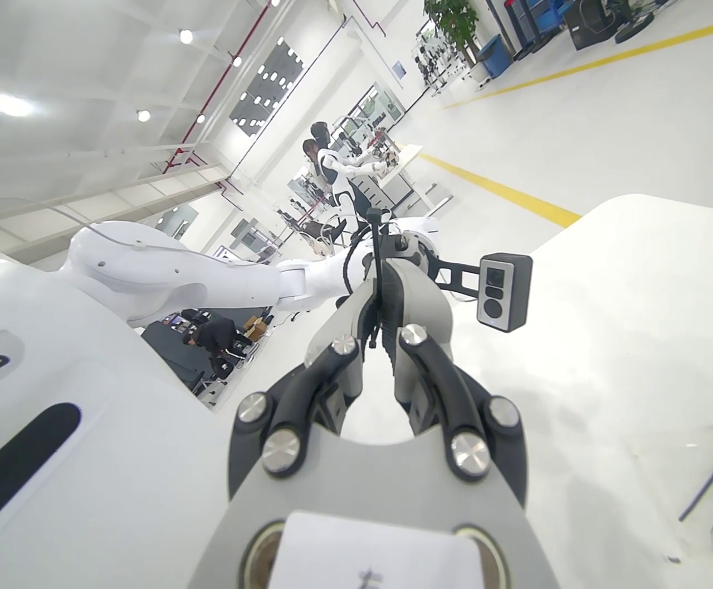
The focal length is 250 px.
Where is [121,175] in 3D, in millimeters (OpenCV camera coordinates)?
(-5051, -1970, 4896)

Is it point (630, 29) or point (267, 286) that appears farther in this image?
point (630, 29)

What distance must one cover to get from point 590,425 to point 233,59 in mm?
7647

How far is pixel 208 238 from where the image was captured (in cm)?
607.3

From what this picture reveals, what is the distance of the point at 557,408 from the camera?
14.95 inches

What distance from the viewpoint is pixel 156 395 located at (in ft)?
0.742

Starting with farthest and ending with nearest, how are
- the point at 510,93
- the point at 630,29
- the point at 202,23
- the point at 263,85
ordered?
the point at 263,85, the point at 202,23, the point at 510,93, the point at 630,29

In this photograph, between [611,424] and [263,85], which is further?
[263,85]

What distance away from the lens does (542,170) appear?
1910mm

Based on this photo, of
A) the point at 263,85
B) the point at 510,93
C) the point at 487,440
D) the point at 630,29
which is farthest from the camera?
the point at 263,85

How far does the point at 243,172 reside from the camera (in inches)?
242.73

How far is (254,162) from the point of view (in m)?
6.144

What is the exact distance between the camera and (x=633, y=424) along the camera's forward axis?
0.317 metres

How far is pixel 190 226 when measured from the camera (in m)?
5.914

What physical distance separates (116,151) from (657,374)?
276.12 inches

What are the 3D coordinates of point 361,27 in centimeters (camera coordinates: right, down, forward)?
(-36.0, -533.9, 535.8)

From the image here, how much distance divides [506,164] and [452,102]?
3.715 m

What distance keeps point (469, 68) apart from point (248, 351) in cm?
659.1

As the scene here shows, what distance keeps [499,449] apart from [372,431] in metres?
0.664

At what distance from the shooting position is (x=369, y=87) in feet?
19.083

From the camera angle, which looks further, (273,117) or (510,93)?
(273,117)

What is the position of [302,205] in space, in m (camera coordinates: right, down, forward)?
(-1.835, -1.705, 6.046)

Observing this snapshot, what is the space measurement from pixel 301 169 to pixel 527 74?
487.2 cm
